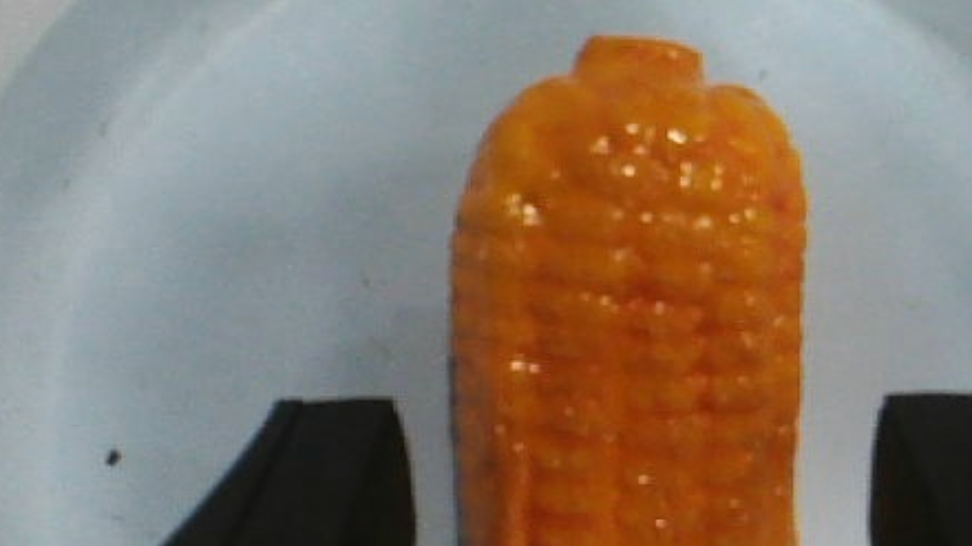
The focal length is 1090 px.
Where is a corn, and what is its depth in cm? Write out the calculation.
Pixel: (628, 332)
Endpoints: (456, 390), (798, 390)
Span in pixels = 798 - 456 = 342 px
Physical span ~ 4.0 cm
Distance = focal length * physical span / span in pixels = 1090 * 4.0 / 342 = 12.7 cm
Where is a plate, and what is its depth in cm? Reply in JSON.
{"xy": [191, 228], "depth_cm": 16.1}
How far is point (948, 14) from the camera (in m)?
0.171
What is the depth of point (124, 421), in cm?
15.7
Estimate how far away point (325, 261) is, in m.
0.162
